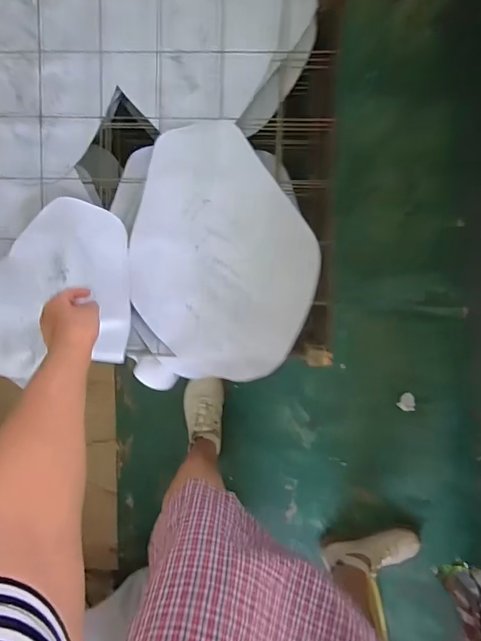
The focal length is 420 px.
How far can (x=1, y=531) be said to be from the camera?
0.264 metres

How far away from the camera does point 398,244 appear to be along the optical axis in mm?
949

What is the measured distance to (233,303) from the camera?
2.318ft

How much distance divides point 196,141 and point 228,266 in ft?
0.681

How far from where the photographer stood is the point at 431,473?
1055mm

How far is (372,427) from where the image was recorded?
40.98 inches

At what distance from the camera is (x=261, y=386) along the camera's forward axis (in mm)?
1016

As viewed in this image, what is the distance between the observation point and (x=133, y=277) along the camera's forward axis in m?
0.690

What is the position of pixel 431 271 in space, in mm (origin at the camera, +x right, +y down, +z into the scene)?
(425, -112, 946)

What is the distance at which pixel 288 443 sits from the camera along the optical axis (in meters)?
1.042

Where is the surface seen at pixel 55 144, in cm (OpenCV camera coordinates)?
(-31.8, -30.2, 69.8)

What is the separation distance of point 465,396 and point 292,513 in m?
0.516

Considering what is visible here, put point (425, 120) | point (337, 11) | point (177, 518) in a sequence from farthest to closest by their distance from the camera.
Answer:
point (425, 120), point (337, 11), point (177, 518)

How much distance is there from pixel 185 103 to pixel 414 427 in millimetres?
891

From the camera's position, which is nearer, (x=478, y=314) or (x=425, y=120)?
(x=425, y=120)

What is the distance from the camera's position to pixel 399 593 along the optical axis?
1.069 metres

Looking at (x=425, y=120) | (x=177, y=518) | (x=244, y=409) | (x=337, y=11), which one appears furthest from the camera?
(x=244, y=409)

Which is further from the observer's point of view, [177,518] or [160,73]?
[160,73]

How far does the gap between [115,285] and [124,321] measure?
0.063 meters

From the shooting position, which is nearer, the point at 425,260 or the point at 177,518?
the point at 177,518

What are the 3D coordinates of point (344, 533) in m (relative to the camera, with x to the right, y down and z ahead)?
(0.258, 0.533, 1.050)

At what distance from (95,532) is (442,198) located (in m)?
1.144

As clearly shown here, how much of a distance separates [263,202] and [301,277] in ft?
0.451
